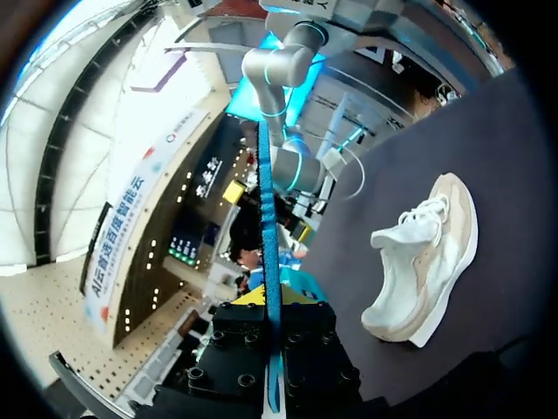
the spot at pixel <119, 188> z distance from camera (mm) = 4666
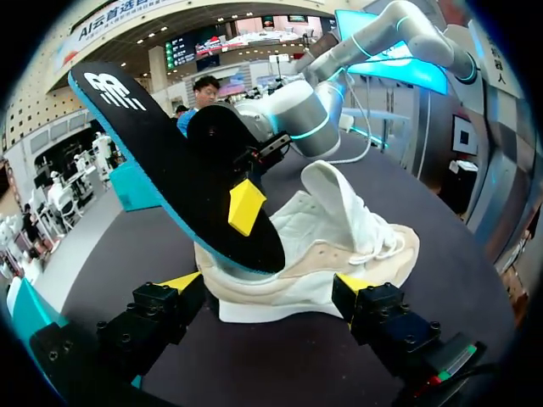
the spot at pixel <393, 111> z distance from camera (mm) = 2565
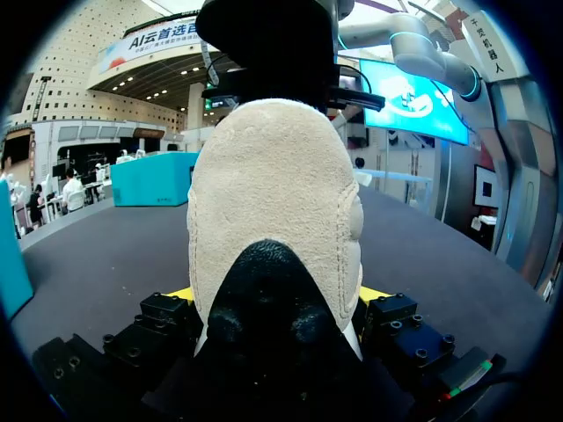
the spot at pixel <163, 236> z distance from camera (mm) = 247
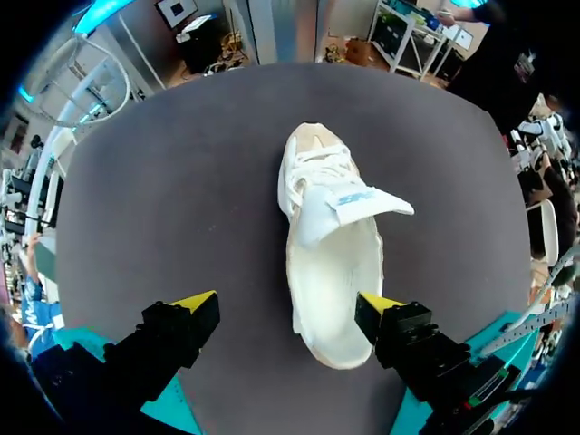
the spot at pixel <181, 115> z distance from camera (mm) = 312
